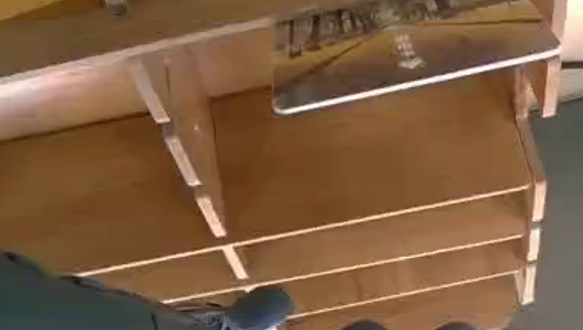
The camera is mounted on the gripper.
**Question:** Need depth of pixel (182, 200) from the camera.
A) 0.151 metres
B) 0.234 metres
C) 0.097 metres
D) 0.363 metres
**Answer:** B

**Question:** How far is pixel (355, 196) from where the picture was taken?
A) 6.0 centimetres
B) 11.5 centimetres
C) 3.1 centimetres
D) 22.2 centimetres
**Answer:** D

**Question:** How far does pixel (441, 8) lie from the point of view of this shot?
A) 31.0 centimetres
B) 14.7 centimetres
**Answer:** B

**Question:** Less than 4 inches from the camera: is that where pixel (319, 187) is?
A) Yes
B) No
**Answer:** B

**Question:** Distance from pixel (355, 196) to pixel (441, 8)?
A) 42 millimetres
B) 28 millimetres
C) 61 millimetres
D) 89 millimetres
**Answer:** D

